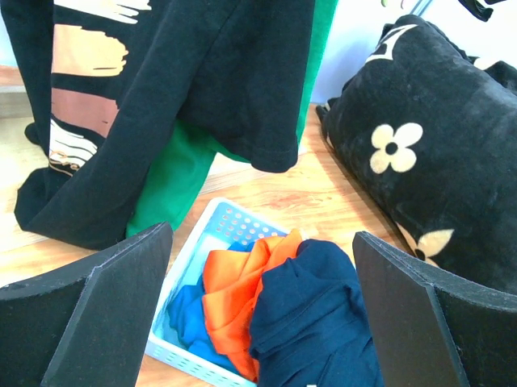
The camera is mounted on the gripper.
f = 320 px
### If the gripper picked up the basket at [224, 223], would it bring it closer to the camera or farther from the camera to place it at the navy cloth at [311, 336]?
closer

### Name the horizontal direction in the image that the fabric at [232, 273] should be moved to align with the gripper.
right

### Keeping the fabric at [232, 273] where it is, which way must the navy cloth at [311, 336] be moved to reach it, right or left?
left

### With the gripper held fixed, is a leftward move what the basket at [224, 223] needs to line up with it?
no

### From the navy cloth at [311, 336], which vertical direction in the image leads to the fabric at [232, 273]? Say up or down.
up

### To put the navy cloth at [311, 336] at the basket at [224, 223], which way in the frame must it move? Answer with up or down.
up

